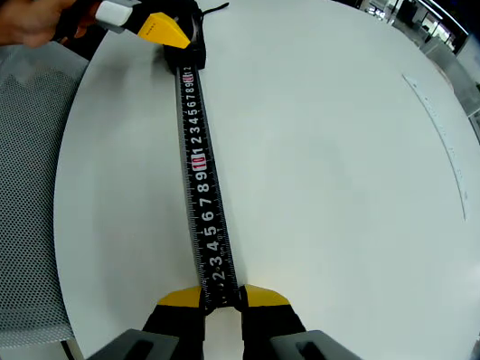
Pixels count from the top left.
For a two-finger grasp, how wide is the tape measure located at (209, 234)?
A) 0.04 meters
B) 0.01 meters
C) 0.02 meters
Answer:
C
